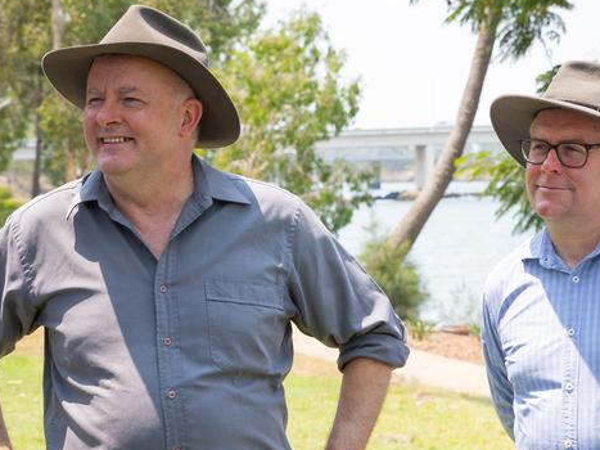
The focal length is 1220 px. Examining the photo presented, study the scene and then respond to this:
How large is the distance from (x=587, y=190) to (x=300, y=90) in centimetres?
1860

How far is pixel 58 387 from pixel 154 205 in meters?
0.57

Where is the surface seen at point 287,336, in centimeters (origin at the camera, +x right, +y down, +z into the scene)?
(-4, 32, 357)

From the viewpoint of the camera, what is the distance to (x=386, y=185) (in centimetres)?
6346

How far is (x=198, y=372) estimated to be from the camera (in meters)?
3.27

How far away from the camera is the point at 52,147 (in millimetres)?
49013

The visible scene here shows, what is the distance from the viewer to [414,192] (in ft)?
180

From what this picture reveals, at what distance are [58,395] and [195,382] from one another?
41 centimetres

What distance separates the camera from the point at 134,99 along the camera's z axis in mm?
3412

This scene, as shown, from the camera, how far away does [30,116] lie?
4196 cm

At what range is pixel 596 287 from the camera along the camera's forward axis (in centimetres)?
364

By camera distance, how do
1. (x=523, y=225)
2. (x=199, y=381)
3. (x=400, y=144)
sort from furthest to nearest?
(x=400, y=144) > (x=523, y=225) > (x=199, y=381)

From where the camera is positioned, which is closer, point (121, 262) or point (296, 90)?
point (121, 262)

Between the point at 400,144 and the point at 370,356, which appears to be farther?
the point at 400,144

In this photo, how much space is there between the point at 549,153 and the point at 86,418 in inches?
61.6

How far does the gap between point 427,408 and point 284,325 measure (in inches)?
283

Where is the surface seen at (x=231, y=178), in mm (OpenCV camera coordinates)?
(-200, -138, 3596)

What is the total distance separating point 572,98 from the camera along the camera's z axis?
371cm

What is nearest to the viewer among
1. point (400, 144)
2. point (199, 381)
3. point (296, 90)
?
point (199, 381)

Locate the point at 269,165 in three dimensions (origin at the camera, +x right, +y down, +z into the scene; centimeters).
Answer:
(-57, -110, 2242)

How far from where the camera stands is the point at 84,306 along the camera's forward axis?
3.32 m

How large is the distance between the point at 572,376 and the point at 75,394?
1.43 metres
